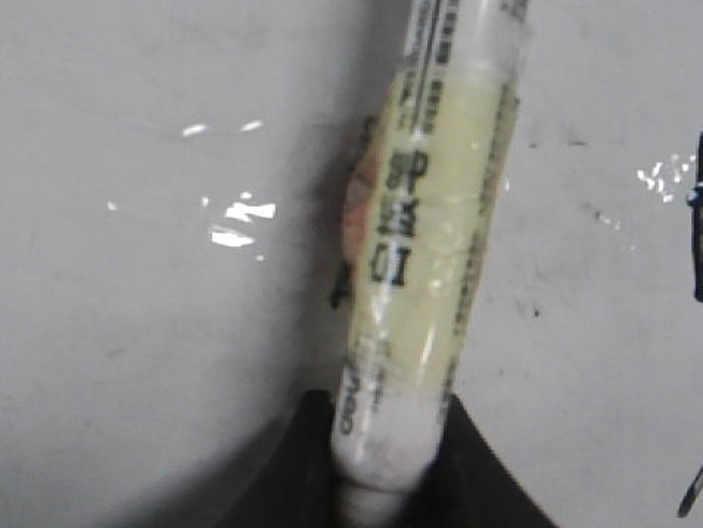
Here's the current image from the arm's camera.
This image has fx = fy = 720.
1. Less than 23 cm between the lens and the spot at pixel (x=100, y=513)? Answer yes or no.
Yes
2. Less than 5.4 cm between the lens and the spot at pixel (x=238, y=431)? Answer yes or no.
No
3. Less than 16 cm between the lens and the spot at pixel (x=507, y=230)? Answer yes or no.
Yes
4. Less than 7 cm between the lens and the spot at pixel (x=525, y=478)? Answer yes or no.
No
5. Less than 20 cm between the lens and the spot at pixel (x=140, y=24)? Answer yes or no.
Yes
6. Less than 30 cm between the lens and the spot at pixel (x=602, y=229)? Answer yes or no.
Yes
